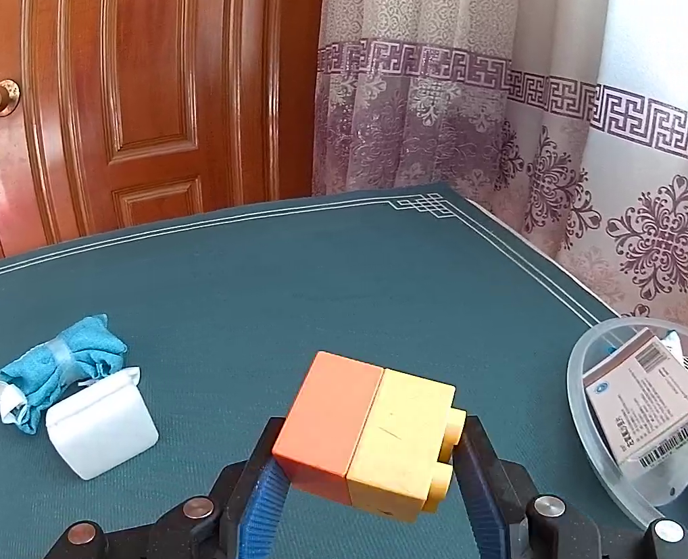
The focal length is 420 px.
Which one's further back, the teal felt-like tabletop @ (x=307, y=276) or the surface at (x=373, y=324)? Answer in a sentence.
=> Of the teal felt-like tabletop @ (x=307, y=276) and the surface at (x=373, y=324), the one with the larger depth is the teal felt-like tabletop @ (x=307, y=276).
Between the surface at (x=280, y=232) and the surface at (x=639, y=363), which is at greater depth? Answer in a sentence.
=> Measured from the camera, the farther of the surface at (x=280, y=232) and the surface at (x=639, y=363) is the surface at (x=280, y=232).
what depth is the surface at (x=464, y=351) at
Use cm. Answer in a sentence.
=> The range from the camera to the surface at (x=464, y=351) is 30.3 cm.
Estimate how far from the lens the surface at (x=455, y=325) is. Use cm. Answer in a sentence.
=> Measured from the camera, the surface at (x=455, y=325) is 32.9 cm away.
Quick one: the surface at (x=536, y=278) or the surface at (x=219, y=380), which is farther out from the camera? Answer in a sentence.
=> Between the surface at (x=219, y=380) and the surface at (x=536, y=278), the more distant from the lens is the surface at (x=536, y=278).
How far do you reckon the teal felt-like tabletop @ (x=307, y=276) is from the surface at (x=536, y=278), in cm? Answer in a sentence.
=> Going straight from the teal felt-like tabletop @ (x=307, y=276) to the surface at (x=536, y=278) covers 23.3 cm.
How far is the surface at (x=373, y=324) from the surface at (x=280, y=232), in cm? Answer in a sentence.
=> The surface at (x=280, y=232) lies at a distance from the surface at (x=373, y=324) of about 17.7 cm.
